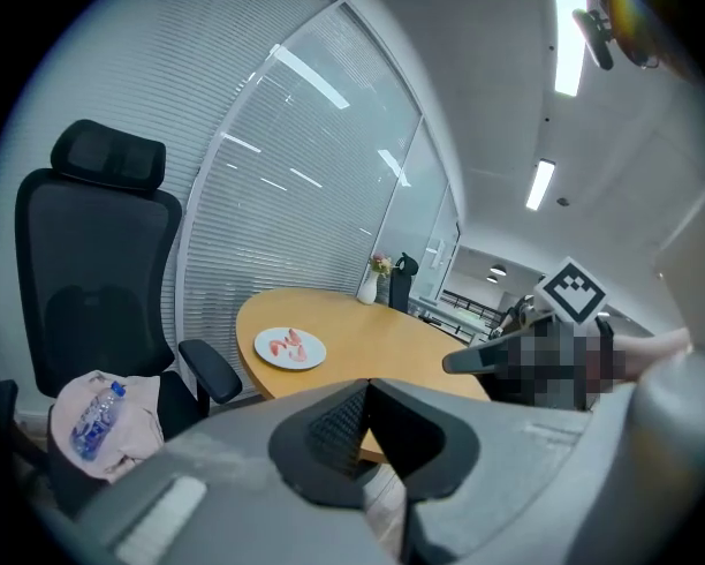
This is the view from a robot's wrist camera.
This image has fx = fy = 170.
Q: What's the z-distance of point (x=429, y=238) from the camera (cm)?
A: About 200 cm.
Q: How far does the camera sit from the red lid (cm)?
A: I can't see the red lid here.
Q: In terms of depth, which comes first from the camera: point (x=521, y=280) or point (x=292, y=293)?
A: Point (x=292, y=293) is closer.
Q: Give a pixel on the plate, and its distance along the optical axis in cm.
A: (x=293, y=358), 33 cm
